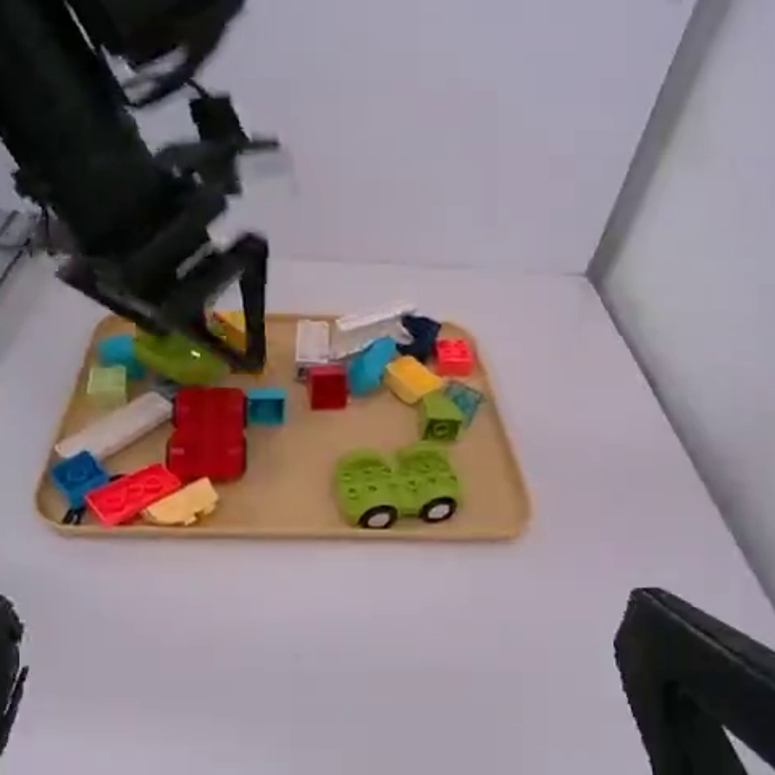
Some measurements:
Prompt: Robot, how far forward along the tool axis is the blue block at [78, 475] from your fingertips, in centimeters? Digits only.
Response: 32.3

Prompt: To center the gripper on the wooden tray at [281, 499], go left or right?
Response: left

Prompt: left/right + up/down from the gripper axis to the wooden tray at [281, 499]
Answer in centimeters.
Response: 3.1 to the left and 21.7 down

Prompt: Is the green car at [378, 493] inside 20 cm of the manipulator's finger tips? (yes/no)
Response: No

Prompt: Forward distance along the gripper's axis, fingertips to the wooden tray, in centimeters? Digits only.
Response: 34.0

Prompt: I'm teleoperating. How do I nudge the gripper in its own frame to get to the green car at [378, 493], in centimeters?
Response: 4.3 to the right, 20.1 down and 32.6 forward

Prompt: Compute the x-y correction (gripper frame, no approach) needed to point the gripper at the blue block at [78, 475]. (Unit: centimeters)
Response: 18.0 to the left and 18.4 down

